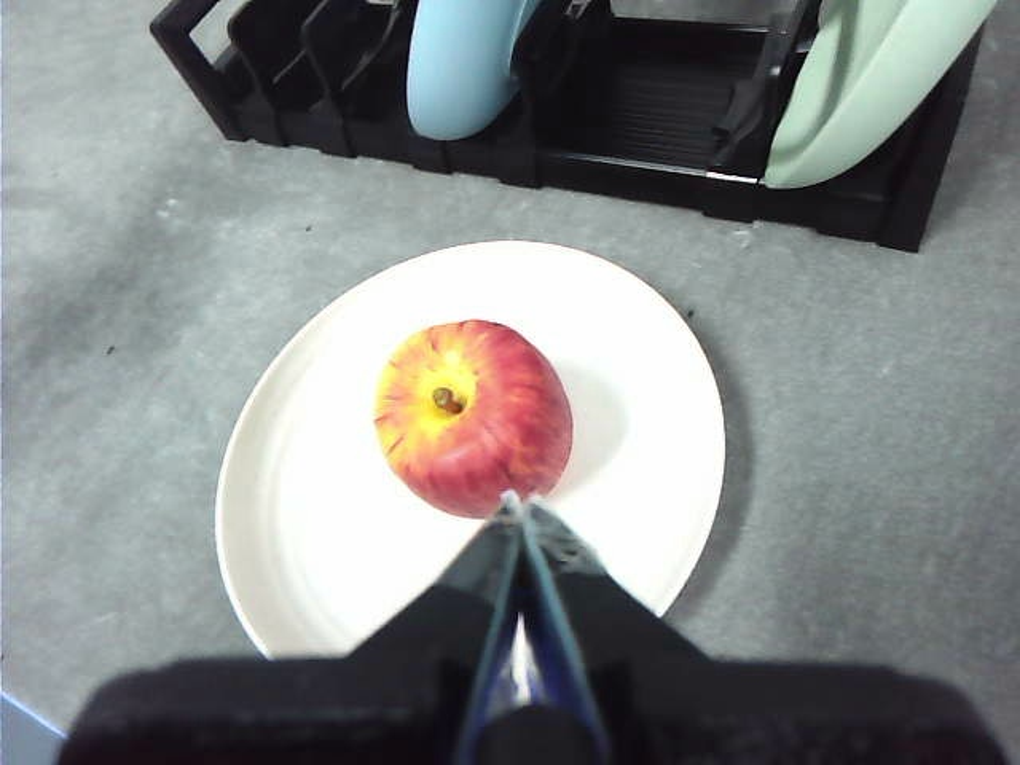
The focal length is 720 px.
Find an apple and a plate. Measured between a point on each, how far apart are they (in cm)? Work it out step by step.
Apple: pixel (472, 410), depth ≈ 23.6 cm
Plate: pixel (327, 545), depth ≈ 29.0 cm
Gap in the image plane ≈ 8.4 cm
Depth gap = 29.0 − 23.6 = 5.4 cm
Total distance = √(gap in the image plane² + depth gap²) = √(8.4² + 5.4²) = 10.0 cm
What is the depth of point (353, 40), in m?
0.407
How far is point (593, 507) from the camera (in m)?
0.276
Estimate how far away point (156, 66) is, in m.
0.524
